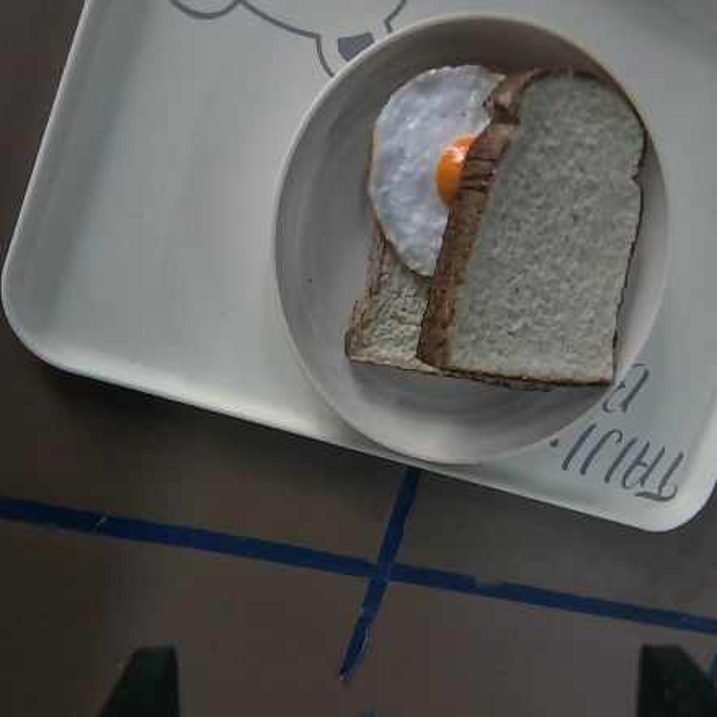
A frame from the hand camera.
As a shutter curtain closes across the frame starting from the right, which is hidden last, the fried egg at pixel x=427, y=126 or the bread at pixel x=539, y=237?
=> the fried egg
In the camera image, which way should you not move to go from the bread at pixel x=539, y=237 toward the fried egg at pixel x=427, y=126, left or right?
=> right
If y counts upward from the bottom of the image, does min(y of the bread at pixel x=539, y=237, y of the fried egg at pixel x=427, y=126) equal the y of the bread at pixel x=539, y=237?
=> yes
